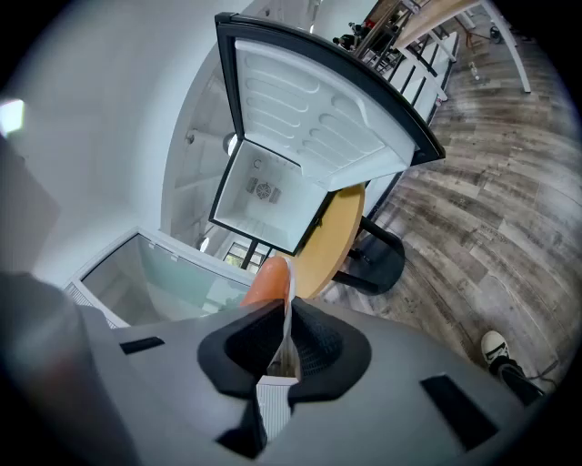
Input: Can you see whether the point at x=358, y=190 or the point at x=218, y=133 is farther from the camera? Reply in plain English.
Output: The point at x=218, y=133 is deeper.
Input: Which is closer to the camera if you compare the point at x=253, y=128 and the point at x=408, y=293? Reply in plain English.
Output: That's the point at x=253, y=128.
Input: Where along the depth axis is the point at x=184, y=263, counting from the camera? Reply in plain English.
Output: 134.9 cm, roughly.
Input: How far does the point at x=218, y=133 sit from the point at x=408, y=293? Reply in plain English.
Output: The distance is about 457.5 cm.
Input: What is the distance between the camera and the point at x=318, y=216? Reply in plain English.
Output: 63.6 cm, roughly.
Input: If you stretched a string from the point at x=184, y=263 straight to the point at x=358, y=190, how long would it be? Reply in plain English.
Output: Close to 180.8 cm.
